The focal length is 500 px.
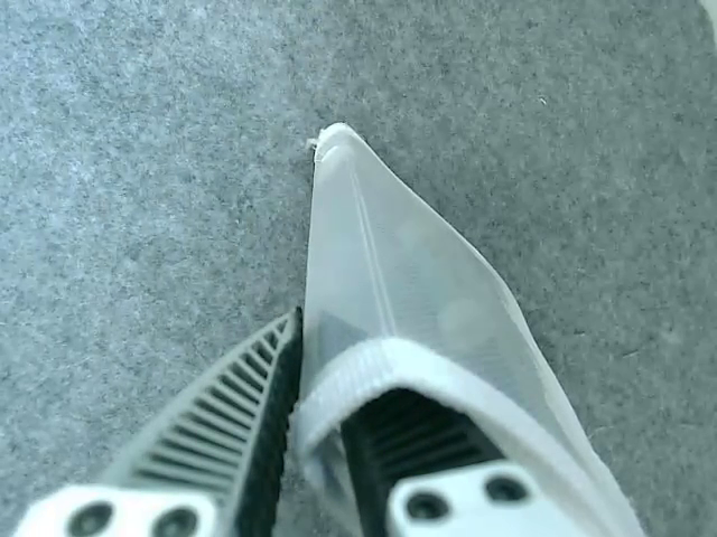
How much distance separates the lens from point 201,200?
25.2cm

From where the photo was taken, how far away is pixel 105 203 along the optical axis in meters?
0.24

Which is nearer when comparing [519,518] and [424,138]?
[519,518]

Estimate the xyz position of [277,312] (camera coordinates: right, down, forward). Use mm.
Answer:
(-42, 21, 263)

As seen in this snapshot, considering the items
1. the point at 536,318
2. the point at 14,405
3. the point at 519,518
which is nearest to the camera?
the point at 519,518

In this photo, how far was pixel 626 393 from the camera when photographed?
1.047 feet

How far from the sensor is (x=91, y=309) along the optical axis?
0.797 feet

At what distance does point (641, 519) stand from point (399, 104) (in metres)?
0.30

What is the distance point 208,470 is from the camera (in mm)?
83

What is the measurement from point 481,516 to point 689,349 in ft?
1.07

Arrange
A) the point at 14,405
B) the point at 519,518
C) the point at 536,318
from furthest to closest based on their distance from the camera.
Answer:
the point at 536,318 > the point at 14,405 > the point at 519,518

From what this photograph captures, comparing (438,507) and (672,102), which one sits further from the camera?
(672,102)

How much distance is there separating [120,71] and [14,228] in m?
0.09

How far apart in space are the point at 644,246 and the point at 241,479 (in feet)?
1.02

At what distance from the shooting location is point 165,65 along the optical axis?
0.804 feet

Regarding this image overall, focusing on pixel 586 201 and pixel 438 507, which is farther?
pixel 586 201

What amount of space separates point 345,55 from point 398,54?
29 mm

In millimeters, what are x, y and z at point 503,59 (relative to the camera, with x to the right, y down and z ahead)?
(82, -121, 289)

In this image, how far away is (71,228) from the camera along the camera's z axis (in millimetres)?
239

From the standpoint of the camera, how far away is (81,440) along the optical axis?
245 mm

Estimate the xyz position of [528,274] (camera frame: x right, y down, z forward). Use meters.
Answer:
(0.099, 0.001, 0.298)

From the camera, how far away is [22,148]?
233mm

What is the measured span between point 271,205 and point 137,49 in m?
0.10
